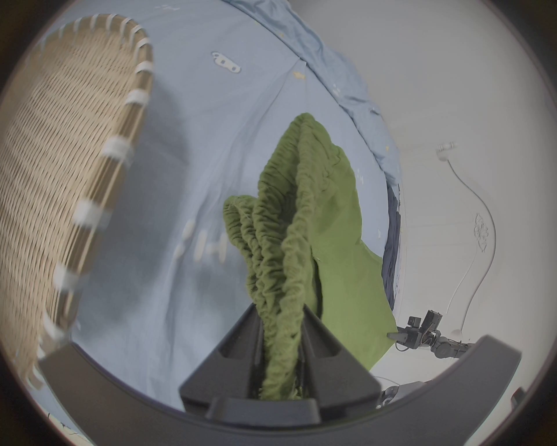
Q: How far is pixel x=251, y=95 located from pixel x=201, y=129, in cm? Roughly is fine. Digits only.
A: 10
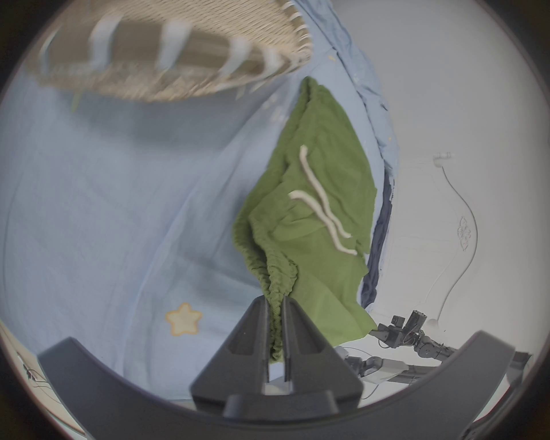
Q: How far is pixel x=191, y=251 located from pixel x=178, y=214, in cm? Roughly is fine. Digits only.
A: 3
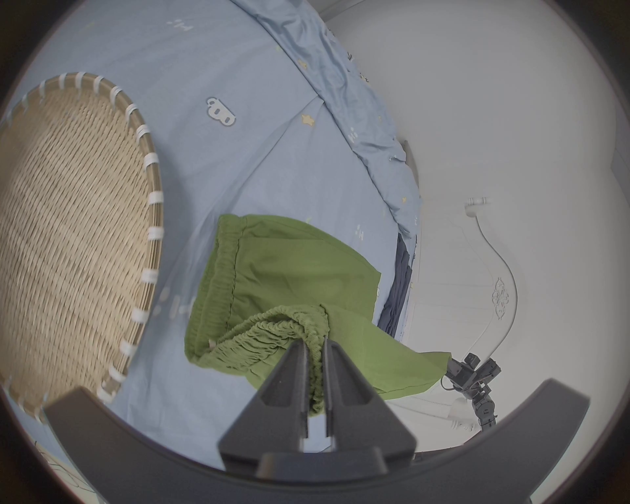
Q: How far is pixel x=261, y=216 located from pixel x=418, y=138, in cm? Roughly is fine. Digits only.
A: 160
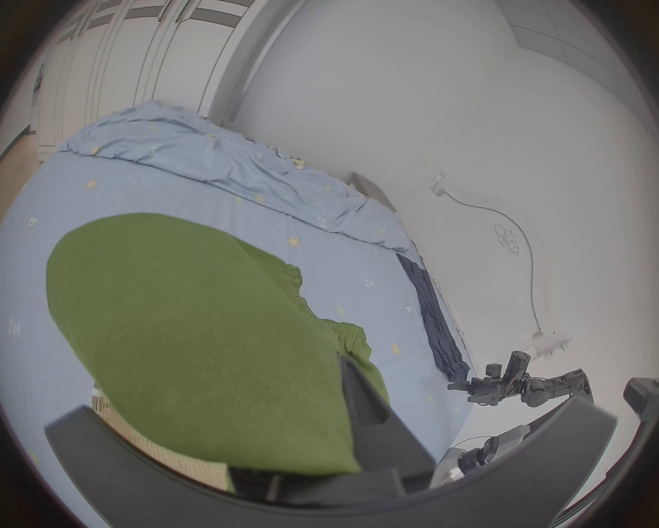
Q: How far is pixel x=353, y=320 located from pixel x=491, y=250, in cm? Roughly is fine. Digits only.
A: 102
